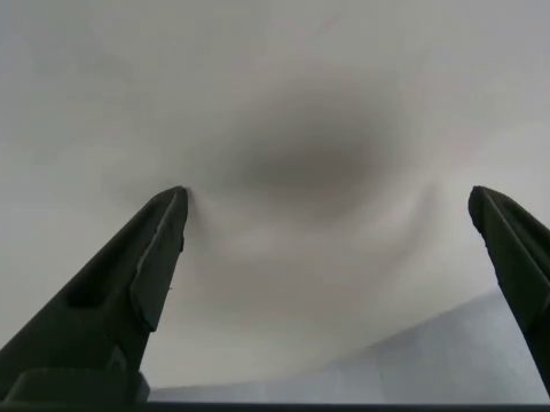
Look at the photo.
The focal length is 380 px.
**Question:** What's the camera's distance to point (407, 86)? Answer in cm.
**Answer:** It's 13.0 centimeters away.

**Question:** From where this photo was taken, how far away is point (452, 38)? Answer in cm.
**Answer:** Close to 12.7 centimeters.

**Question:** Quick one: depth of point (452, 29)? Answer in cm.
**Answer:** Approximately 12.5 centimeters.

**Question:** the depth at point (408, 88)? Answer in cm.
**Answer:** 13.1 centimeters or so.

